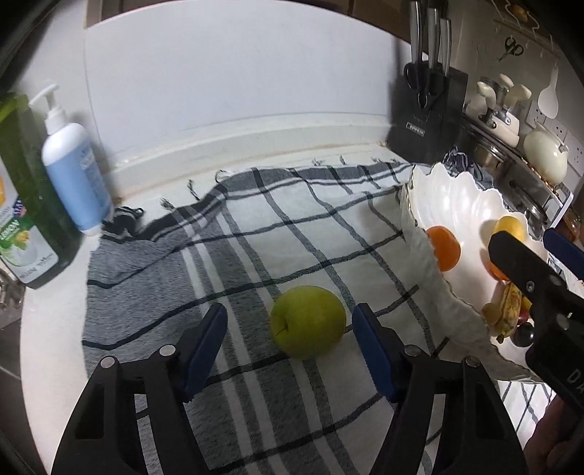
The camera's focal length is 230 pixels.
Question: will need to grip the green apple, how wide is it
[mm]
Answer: Just about 47 mm.

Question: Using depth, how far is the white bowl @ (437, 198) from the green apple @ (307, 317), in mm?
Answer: About 228 mm, straight-line.

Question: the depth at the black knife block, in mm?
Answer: Roughly 335 mm.

